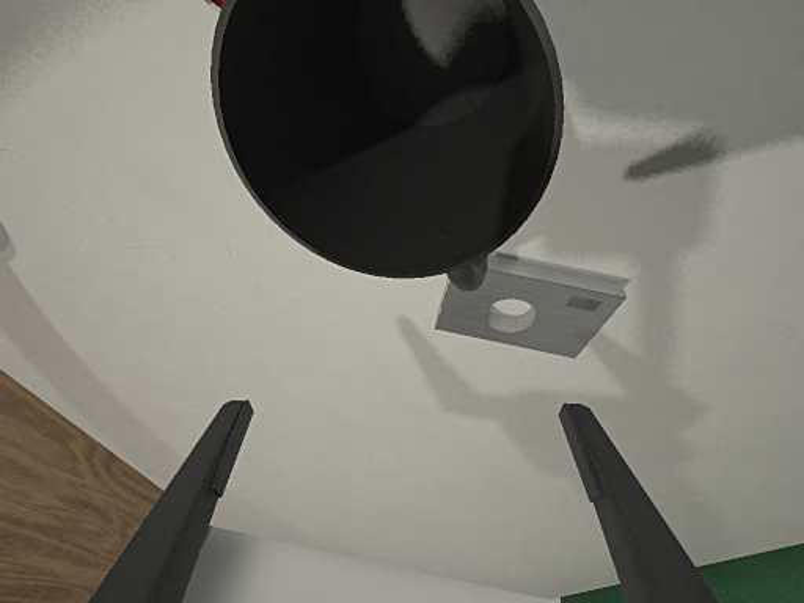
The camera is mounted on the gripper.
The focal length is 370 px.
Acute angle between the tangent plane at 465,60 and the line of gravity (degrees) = 90
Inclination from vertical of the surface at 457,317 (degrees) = 90
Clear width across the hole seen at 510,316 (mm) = 32
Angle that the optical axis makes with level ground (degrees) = 43
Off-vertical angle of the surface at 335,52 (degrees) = 6
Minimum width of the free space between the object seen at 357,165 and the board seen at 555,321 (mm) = 46
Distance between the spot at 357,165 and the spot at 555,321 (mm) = 164
